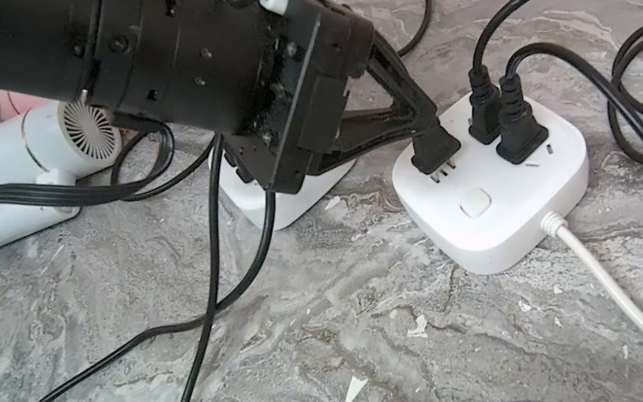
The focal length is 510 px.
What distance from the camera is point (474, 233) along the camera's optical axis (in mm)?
268

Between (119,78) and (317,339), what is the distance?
0.185m

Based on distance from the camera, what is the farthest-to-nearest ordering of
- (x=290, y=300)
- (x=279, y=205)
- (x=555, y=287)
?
(x=279, y=205), (x=290, y=300), (x=555, y=287)

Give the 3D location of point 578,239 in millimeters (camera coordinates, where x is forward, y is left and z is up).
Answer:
(258, -141, -20)

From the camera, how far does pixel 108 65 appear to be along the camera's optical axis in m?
0.185

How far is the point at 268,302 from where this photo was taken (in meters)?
0.352

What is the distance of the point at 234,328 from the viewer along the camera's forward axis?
0.354 m

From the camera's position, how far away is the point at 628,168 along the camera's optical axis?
0.899 feet

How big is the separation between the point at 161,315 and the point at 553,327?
27.7 cm

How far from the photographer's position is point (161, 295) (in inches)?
16.05

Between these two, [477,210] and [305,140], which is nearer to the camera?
[305,140]

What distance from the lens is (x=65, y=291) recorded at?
0.467 metres

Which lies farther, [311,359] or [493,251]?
[311,359]

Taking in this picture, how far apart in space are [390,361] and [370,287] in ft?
0.163

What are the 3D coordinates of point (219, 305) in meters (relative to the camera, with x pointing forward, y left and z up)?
(0.370, 0.066, -0.068)

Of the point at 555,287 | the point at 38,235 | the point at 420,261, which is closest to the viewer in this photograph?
the point at 555,287

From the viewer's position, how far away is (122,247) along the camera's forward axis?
0.464 meters

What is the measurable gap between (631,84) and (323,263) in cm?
23.2

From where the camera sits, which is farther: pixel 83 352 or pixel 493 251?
pixel 83 352

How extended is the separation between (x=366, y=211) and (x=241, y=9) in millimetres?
184

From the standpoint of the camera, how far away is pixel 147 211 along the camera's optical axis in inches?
18.77

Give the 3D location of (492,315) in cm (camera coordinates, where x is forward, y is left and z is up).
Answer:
(26.7, -9.5, -6.0)

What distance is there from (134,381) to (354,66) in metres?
0.273
